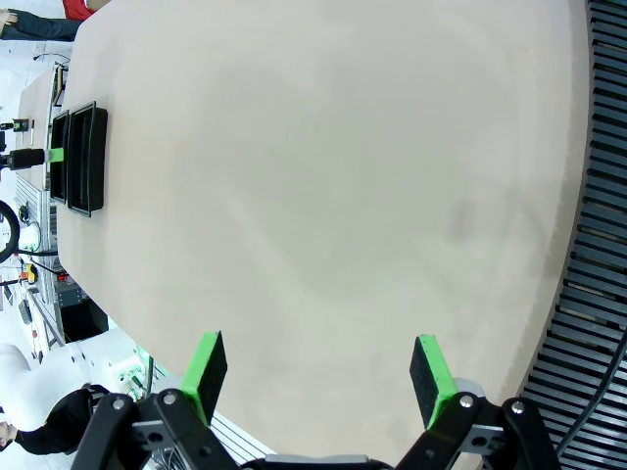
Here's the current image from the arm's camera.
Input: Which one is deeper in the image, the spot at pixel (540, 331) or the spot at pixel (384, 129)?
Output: the spot at pixel (384, 129)
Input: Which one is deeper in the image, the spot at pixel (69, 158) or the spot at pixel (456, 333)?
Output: the spot at pixel (69, 158)
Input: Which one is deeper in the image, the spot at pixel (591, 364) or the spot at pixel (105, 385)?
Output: the spot at pixel (105, 385)
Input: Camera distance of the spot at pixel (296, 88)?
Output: 27.5 cm
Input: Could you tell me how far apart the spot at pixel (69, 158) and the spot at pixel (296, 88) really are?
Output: 51.7 cm
